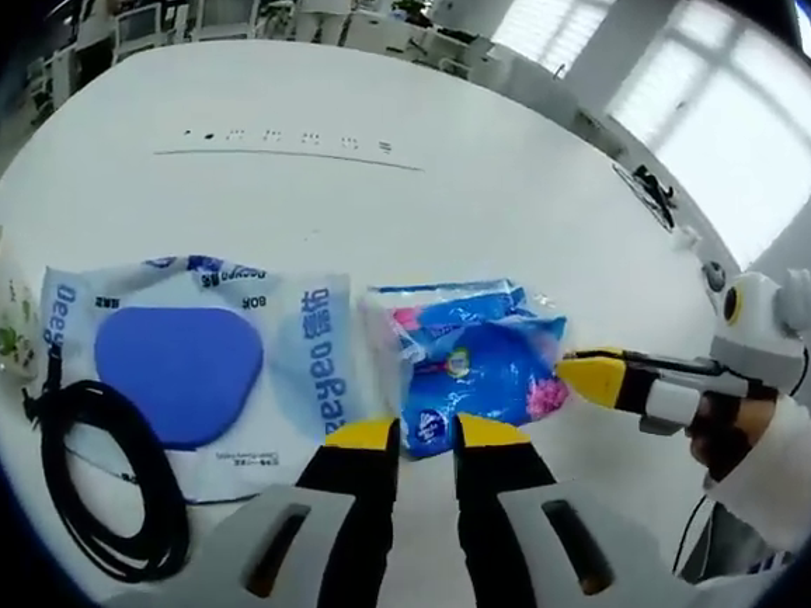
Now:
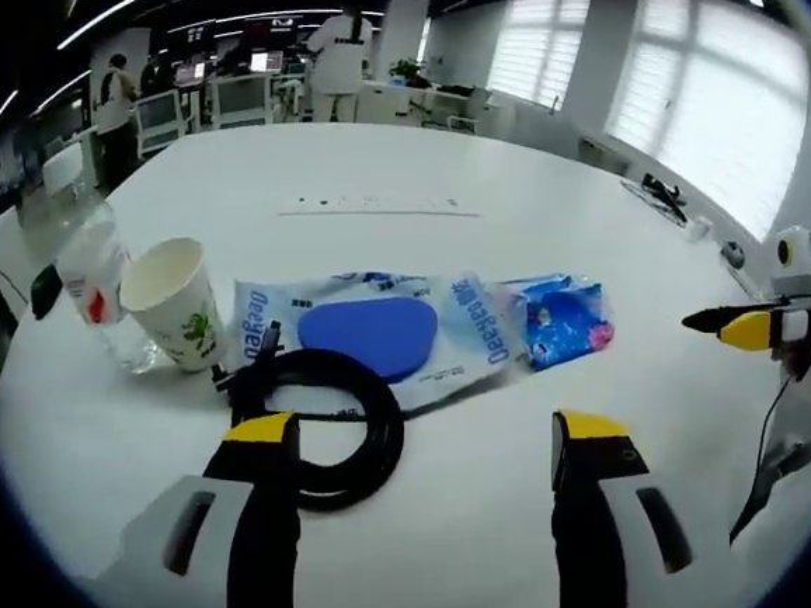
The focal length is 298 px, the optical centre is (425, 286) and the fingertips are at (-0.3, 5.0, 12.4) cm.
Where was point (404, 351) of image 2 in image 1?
[206, 403]
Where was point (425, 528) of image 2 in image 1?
out of view
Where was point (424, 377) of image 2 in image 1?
[223, 454]
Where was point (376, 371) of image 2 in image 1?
[159, 433]
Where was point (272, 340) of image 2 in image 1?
[56, 369]
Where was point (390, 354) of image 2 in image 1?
[188, 405]
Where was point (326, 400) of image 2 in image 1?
[112, 455]
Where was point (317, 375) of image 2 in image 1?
[104, 419]
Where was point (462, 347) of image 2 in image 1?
[289, 415]
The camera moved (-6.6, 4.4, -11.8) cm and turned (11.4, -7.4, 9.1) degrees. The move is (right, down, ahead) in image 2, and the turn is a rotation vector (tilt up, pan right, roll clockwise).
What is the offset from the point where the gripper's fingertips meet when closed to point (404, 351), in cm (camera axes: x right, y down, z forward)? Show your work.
Same point in image 1: (206, 403)
Lens distortion: too large to triangulate
Depth ≈ 21.5 cm
Right of the camera = (x - centre x) · depth / focal length = (404 - 425) · 21.5 / 298 = -1.5 cm
Down from the camera = (y - centre y) · depth / focal length = (351 - 286) · 21.5 / 298 = 4.7 cm
Offset = (right, down, depth) - fingertips = (-1.5, 4.7, 21.5) - (-0.3, 5.0, 12.4) = (-1.2, -0.3, 9.1) cm
Would closing now pinch that exact spot? no
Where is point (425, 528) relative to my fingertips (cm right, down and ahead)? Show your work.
Same point in image 1: out of view, so can't triangulate
Depth ≈ 13.3 cm
Right of the camera ≈ 0.0 cm
Down from the camera ≈ 14.3 cm
Offset = (right, down, depth) - fingertips = (0.0, 14.3, 13.3) - (-0.3, 5.0, 12.4) = (0.3, 9.3, 0.9) cm
Would closing now pinch that exact spot? no
